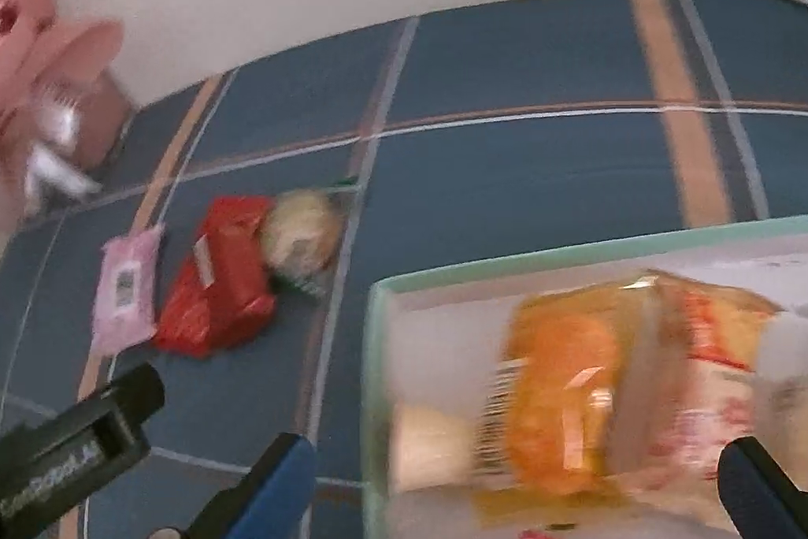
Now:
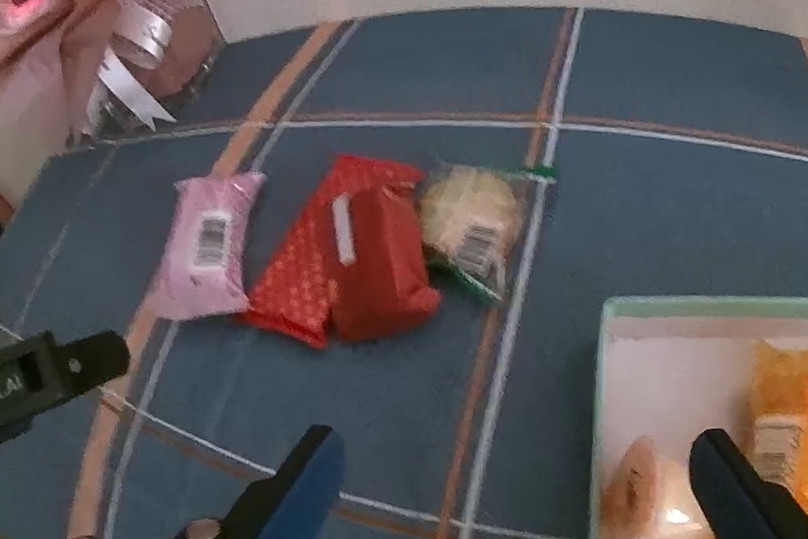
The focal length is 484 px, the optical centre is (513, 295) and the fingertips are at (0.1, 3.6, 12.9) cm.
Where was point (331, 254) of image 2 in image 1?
[201, 283]
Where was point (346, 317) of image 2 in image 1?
[216, 330]
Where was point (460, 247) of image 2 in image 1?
[285, 260]
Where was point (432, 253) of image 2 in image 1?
[268, 268]
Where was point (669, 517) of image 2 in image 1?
[405, 459]
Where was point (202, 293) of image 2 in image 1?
[124, 330]
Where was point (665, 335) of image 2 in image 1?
[445, 302]
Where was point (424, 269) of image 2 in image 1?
[265, 282]
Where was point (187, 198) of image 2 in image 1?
[107, 258]
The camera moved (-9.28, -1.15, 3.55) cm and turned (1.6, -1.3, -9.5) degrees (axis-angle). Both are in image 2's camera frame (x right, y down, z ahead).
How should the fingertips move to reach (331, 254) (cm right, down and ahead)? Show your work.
In image 1: (201, 283)
Lens distortion: too large to triangulate
Estimated depth ≈ 21.2 cm
Right of the camera ≈ -8.4 cm
Down from the camera ≈ -1.9 cm
Offset = (right, down, depth) - fingertips = (-8.4, -1.9, 21.2) - (0.1, 3.6, 12.9) = (-8.5, -5.5, 8.3) cm
Between the fingers? no
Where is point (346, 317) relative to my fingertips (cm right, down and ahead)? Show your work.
In image 1: (216, 330)
Lens distortion: too large to triangulate
Estimated depth ≈ 20.5 cm
Right of the camera ≈ -7.3 cm
Down from the camera ≈ 1.0 cm
Offset = (right, down, depth) - fingertips = (-7.3, 1.0, 20.5) - (0.1, 3.6, 12.9) = (-7.4, -2.6, 7.6) cm
Between the fingers? no
